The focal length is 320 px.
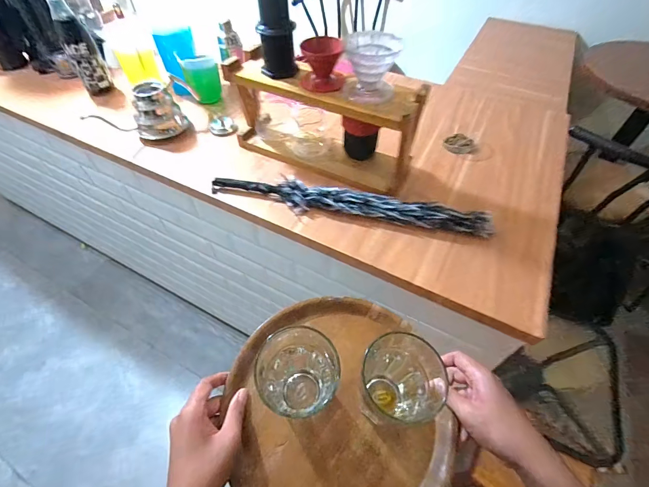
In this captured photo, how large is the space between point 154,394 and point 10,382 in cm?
64.4

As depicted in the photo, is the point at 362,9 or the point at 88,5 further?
the point at 362,9

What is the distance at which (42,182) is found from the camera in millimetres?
1409

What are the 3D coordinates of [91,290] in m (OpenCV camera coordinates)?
(-1.229, 0.247, 1.712)

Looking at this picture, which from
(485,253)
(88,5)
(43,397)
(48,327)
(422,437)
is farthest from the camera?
(48,327)

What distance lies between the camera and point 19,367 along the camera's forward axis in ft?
4.82

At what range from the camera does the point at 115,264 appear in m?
1.77

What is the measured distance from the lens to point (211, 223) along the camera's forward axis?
34.98 inches

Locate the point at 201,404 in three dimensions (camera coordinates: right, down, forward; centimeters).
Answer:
(-14.2, 18.6, 37.6)

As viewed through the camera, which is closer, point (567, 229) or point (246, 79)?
point (246, 79)

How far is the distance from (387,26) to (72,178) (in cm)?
231.5

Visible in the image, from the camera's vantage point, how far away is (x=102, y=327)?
1.58m

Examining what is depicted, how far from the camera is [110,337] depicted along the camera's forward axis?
155.0 cm

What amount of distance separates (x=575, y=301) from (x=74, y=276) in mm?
2629

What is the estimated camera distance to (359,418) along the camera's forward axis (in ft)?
1.38

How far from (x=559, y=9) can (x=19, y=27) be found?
2.23 m

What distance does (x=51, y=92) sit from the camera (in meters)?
1.08

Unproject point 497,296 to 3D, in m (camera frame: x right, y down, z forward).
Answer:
(0.314, 0.096, 0.589)

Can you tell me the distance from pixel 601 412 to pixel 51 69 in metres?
2.06

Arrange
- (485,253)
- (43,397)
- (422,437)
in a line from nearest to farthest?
(422,437) < (485,253) < (43,397)

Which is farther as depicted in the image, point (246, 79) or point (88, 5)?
point (88, 5)

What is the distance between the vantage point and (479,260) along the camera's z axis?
0.64 meters

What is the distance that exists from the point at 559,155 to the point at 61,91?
61.29 inches
